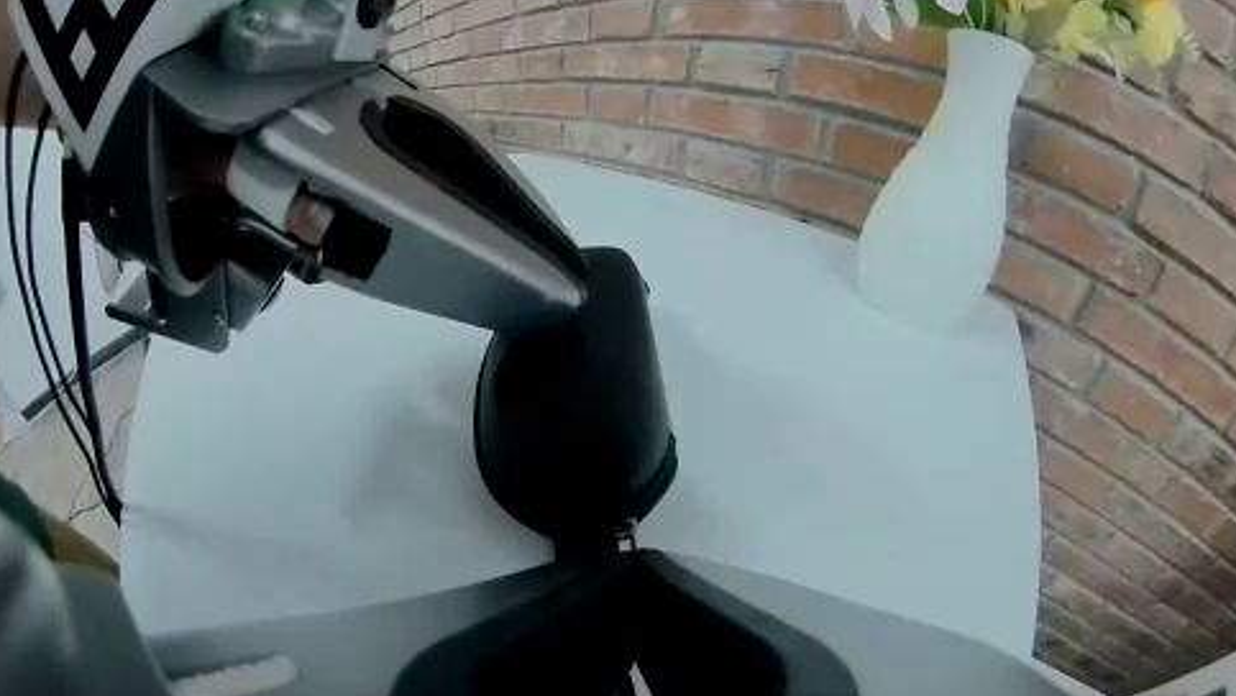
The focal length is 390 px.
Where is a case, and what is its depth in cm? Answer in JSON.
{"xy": [577, 400], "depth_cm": 13.0}
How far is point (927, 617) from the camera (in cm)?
11.0
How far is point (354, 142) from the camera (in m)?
0.07
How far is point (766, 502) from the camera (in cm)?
15.0
